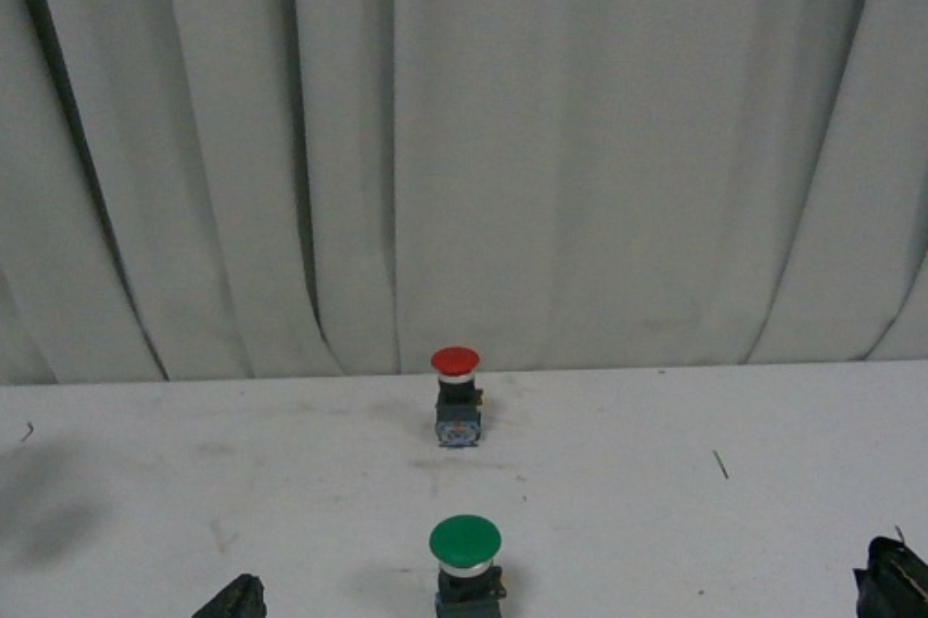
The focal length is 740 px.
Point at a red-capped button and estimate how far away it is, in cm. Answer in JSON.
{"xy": [457, 359], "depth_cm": 57.5}
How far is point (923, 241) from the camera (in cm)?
62.2
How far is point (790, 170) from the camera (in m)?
0.591
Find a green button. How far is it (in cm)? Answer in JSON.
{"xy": [464, 541], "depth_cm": 39.2}
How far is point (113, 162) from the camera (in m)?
0.575
